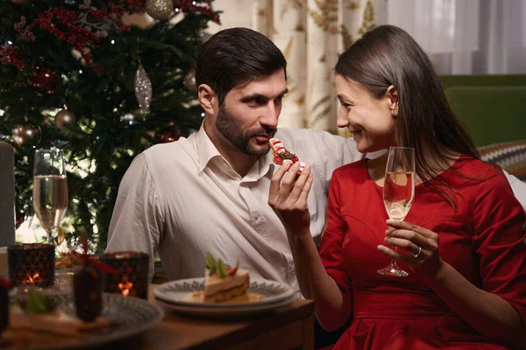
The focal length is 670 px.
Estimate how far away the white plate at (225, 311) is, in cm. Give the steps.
Edge pixels: (156, 302), (293, 302)
True size ≈ 22.8 cm
Size in pixels = 293 − 156 = 137 px
Distance from the camera = focal length × true size / size in pixels = 670 × 22.8 / 137 = 111.5 cm
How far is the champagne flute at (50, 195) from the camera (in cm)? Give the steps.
Edge pixels: (50, 148), (50, 243)
True size ≈ 18.6 cm
Size in pixels = 243 − 148 = 95 px
Distance from the camera = focal length × true size / size in pixels = 670 × 18.6 / 95 = 131.2 cm
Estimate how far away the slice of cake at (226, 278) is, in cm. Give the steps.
Edge pixels: (208, 253), (208, 302)
True size ≈ 8.6 cm
Size in pixels = 302 − 253 = 49 px
Distance from the camera = focal length × true size / size in pixels = 670 × 8.6 / 49 = 117.6 cm
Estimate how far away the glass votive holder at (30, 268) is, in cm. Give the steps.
Edge pixels: (7, 264), (55, 264)
True size ≈ 9.0 cm
Size in pixels = 55 − 7 = 48 px
Distance from the camera = focal length × true size / size in pixels = 670 × 9.0 / 48 = 125.6 cm
